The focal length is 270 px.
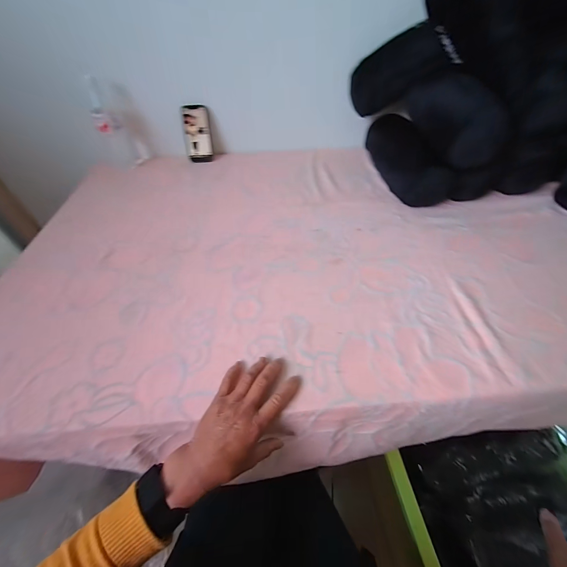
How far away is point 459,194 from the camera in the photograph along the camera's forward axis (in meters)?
0.64

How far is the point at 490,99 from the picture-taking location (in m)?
0.52

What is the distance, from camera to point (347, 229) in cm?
60.8

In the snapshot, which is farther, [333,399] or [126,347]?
[126,347]

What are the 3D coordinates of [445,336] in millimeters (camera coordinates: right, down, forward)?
(248, 81, 421)

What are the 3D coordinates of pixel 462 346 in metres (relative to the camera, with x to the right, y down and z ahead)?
(0.266, 0.094, 0.407)

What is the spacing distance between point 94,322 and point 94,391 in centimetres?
13.0

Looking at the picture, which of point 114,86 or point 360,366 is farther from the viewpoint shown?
point 114,86

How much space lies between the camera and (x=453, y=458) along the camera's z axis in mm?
579

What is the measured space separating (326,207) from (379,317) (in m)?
0.33

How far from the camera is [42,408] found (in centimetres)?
36.3

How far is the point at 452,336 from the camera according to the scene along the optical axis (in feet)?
1.37

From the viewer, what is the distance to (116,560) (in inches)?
10.26

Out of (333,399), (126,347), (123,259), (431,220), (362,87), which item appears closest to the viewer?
(333,399)

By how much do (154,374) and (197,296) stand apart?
0.15 metres

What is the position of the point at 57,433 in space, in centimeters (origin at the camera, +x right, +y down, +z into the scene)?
(-29.0, 19.4, 35.4)

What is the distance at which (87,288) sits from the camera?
506 mm

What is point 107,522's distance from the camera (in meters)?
0.28

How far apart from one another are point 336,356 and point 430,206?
1.512ft

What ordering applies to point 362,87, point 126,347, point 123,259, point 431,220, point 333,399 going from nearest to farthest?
1. point 333,399
2. point 126,347
3. point 123,259
4. point 431,220
5. point 362,87

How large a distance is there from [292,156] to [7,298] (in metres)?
0.74

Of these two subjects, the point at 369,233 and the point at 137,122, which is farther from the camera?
the point at 137,122

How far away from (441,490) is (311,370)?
42.8 cm
